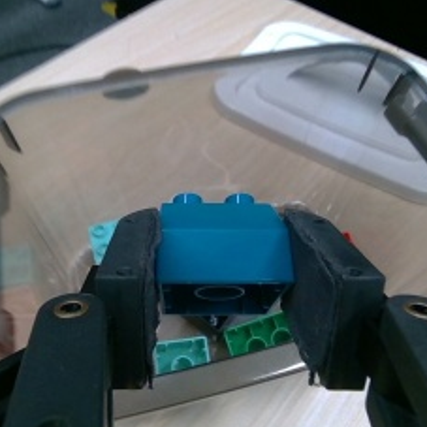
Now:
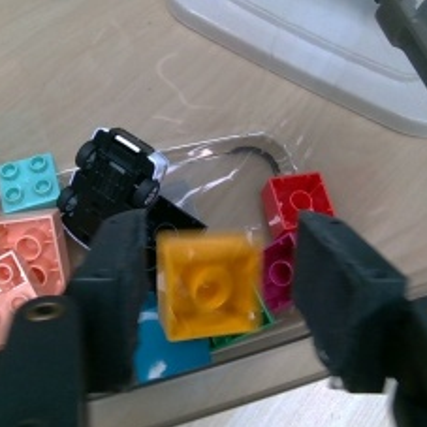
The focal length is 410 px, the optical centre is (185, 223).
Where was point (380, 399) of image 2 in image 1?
hidden
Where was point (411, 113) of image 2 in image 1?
[419, 186]
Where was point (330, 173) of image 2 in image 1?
[357, 234]
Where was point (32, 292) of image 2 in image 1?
hidden
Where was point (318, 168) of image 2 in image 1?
[347, 229]
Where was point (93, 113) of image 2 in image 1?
[159, 186]
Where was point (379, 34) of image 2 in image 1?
[387, 127]
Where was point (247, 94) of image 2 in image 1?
[283, 172]
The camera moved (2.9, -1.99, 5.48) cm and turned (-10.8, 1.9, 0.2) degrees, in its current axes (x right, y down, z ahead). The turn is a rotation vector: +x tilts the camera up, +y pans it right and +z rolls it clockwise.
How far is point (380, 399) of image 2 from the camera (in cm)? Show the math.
Match in image 1: hidden, so can't triangulate
Depth by eye ≈ 21.4 cm
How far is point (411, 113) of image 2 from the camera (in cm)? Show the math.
Match in image 1: (419, 186)
Lens distortion: small
With the camera's turn undone = (419, 186) rotated by (10.8, -1.9, -0.2) degrees = (409, 106)
Parallax in y = 106 - 113 = -7 px, too small to triangulate
Depth by eye ≈ 27.0 cm
